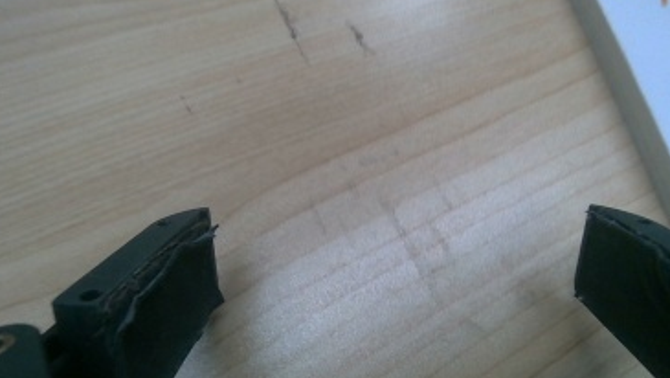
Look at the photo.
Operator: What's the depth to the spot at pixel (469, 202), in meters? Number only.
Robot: 0.115
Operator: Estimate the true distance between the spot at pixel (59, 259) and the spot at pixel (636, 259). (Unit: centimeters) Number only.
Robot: 13.9
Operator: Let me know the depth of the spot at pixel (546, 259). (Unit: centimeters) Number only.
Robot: 10.6
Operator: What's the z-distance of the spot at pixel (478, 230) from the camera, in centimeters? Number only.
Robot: 11.1
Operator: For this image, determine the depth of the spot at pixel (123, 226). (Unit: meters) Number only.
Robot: 0.116
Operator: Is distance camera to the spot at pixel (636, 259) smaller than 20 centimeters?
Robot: Yep.
